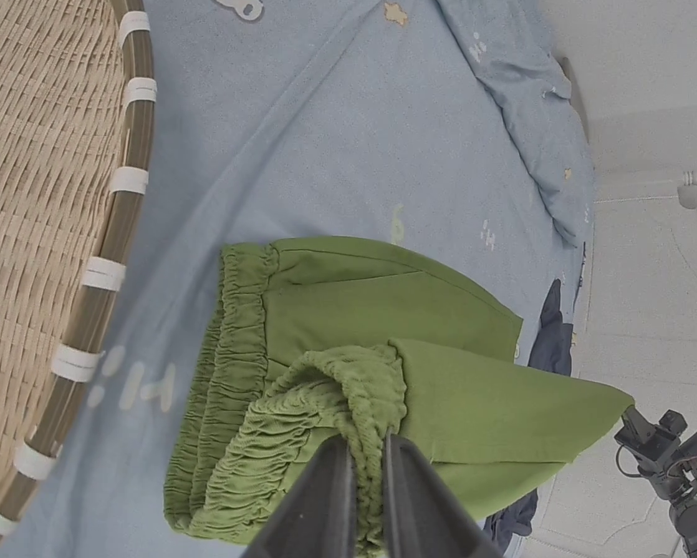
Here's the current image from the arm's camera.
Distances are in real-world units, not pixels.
Operator: The spot at pixel (x=579, y=521) from the spot at pixel (x=352, y=15), distance?
Robot: 1209 millimetres
Operator: farther from camera: the spot at pixel (x=579, y=521) or the spot at pixel (x=509, y=193)?
Robot: the spot at pixel (x=579, y=521)
Operator: Straight-line distance, the spot at pixel (x=273, y=3) to the spot at pixel (x=509, y=193)?
Robot: 441 millimetres
Operator: what is distance of the spot at pixel (x=225, y=389) to the camera
Robot: 164 millimetres
Operator: Distance, the spot at pixel (x=225, y=389) to the spot at pixel (x=116, y=327)?
Robot: 65 millimetres
Operator: How far is the spot at pixel (x=268, y=112) from where the picture was taken?
Robot: 196 millimetres
Operator: How far is the spot at pixel (x=273, y=3) from where the picture was taken?
Robot: 191 millimetres
Operator: For this image, determine the depth of the spot at pixel (x=116, y=327).
Robot: 141 millimetres
